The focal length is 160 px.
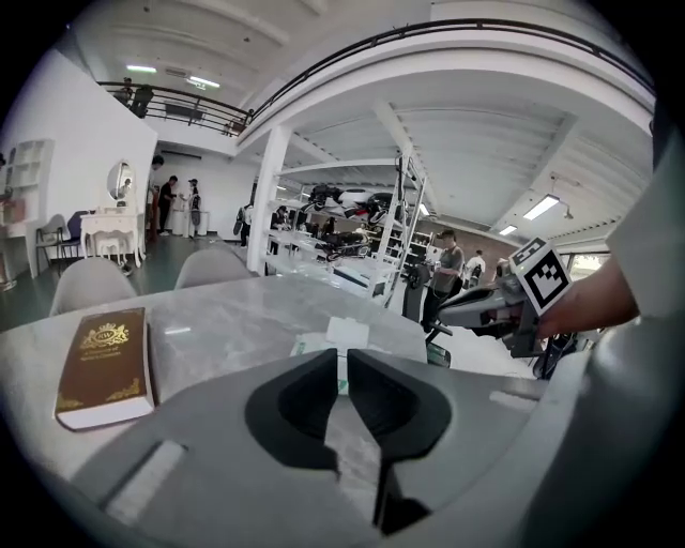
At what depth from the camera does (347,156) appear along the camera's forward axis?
3.357 m

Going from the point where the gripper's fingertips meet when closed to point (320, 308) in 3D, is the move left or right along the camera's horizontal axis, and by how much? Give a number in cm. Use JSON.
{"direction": "left", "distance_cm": 7.9}

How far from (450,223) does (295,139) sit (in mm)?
5543

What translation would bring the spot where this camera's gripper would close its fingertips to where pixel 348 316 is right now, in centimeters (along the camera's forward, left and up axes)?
(41.4, -1.4, -9.9)

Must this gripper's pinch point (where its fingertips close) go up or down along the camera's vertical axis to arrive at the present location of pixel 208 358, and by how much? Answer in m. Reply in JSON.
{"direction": "down", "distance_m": 0.114}

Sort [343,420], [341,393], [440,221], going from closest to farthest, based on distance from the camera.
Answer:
[343,420] → [341,393] → [440,221]

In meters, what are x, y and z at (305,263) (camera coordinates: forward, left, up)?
(2.733, 0.622, 0.117)

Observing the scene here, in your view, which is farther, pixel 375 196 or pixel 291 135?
pixel 291 135

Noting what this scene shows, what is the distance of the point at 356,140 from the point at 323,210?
2195mm

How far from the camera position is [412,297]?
1174mm

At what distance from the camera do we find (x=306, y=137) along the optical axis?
9.024 ft

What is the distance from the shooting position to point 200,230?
4209 mm

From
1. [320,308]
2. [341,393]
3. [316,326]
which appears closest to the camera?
[341,393]

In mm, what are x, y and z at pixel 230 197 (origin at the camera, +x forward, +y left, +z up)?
(4616, 3800, 2508)

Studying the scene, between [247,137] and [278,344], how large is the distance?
467.4cm

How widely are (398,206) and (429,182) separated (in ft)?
10.895

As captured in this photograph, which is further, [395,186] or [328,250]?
[328,250]

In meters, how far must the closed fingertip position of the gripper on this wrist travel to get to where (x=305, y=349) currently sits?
0.227

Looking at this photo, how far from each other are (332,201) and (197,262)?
1.131m

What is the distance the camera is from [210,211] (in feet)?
14.036

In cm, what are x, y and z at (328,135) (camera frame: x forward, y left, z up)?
(255.5, 26.2, 259.3)

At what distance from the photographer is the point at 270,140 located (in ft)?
6.746

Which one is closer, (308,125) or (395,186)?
(395,186)

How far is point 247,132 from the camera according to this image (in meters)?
2.723

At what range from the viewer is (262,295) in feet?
1.681

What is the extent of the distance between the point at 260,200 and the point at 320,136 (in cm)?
182.1

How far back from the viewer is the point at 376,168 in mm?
1237
